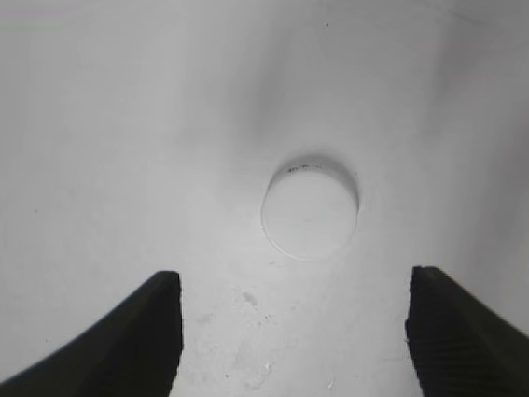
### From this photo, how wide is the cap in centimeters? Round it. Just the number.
4

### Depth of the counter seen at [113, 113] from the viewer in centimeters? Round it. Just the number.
19

